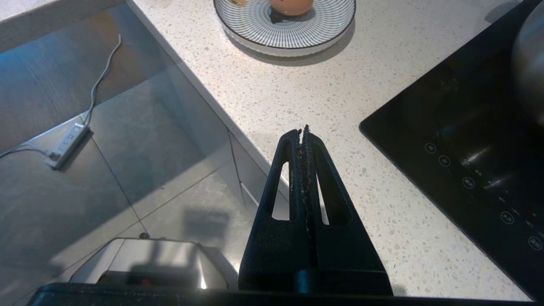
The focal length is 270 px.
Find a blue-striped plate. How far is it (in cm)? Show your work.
Position in the image: (304, 34)
Endpoints: (224, 28), (347, 28)
Size in the image = 347 - 224 = 123 px
Actual size ≈ 14.6 cm
Distance from the camera = focal length · actual size / size in the image = 270 · 14.6 / 123 = 32.0 cm
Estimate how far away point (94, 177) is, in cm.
111.7
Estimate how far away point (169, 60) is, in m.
0.503
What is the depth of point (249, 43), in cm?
31.1
